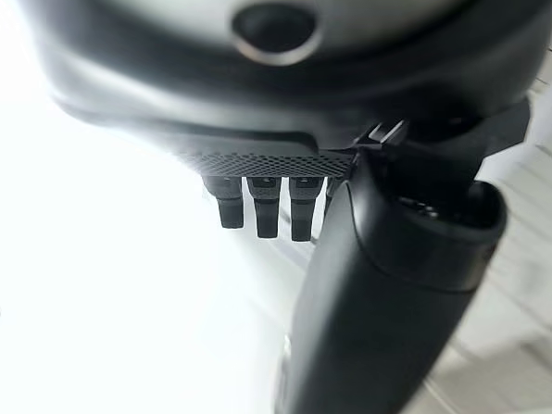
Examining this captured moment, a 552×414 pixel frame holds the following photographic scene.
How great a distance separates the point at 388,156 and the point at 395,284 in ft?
0.09

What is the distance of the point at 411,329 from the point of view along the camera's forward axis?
0.06 m

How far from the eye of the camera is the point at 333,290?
0.06m

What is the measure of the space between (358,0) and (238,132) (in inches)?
1.19

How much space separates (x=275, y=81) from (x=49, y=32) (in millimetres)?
37

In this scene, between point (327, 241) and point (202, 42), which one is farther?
point (327, 241)

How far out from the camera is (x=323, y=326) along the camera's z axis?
0.220ft

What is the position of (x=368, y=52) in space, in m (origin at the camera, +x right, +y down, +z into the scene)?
(0.015, -0.025, 0.045)

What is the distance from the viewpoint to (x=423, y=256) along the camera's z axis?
5.2 centimetres

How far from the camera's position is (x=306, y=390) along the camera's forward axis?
0.252 ft

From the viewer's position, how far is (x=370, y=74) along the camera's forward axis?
0.151 ft

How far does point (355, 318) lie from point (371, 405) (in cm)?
2.9

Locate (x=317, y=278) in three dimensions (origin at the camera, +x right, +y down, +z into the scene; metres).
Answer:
(0.011, 0.019, 0.072)

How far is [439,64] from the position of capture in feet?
0.14

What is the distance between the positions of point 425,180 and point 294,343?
0.191ft

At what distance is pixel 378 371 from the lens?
0.07 meters

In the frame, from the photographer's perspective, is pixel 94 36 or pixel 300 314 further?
pixel 300 314

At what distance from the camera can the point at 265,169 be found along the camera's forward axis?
0.283ft

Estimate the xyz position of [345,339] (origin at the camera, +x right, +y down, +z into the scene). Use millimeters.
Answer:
(17, 32, 65)
